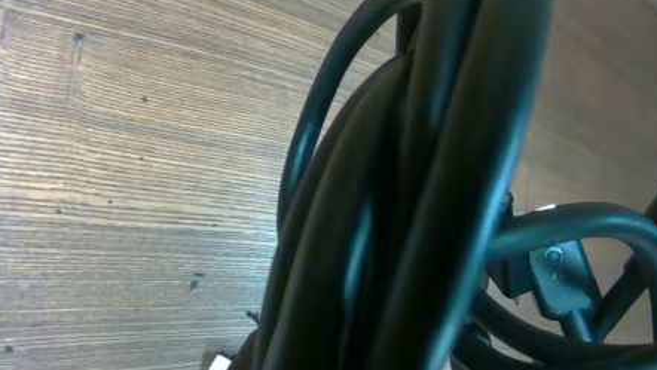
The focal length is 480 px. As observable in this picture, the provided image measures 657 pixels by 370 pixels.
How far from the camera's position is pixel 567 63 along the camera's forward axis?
575 millimetres

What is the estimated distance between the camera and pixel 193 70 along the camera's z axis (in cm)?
28.9

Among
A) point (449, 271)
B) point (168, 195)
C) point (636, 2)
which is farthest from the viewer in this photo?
point (636, 2)

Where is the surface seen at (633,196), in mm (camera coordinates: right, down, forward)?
(414, 16, 678)

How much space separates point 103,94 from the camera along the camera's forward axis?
0.837 ft

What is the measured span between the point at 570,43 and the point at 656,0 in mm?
253

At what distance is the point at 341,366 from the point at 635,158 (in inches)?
29.86

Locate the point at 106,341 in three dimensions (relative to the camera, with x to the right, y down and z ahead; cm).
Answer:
(-12.1, 8.5, 25.2)

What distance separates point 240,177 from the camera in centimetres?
30.6

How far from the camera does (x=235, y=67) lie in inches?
12.06

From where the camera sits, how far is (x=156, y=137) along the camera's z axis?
273mm

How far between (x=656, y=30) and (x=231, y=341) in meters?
0.776

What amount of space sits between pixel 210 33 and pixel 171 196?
0.343ft

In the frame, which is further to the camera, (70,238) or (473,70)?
(70,238)

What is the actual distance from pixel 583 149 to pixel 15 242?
1.935 feet

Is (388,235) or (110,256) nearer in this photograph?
(388,235)

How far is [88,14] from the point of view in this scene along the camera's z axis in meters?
0.251

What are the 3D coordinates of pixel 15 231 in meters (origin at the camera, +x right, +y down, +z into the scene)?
(-0.155, 0.023, 0.227)

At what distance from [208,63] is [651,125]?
690 mm

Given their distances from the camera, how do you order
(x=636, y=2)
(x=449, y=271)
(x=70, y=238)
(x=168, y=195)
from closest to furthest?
(x=449, y=271) < (x=70, y=238) < (x=168, y=195) < (x=636, y=2)

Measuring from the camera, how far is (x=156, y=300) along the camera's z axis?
0.270 meters

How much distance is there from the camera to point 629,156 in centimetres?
67.4

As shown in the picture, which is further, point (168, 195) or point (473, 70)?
point (168, 195)
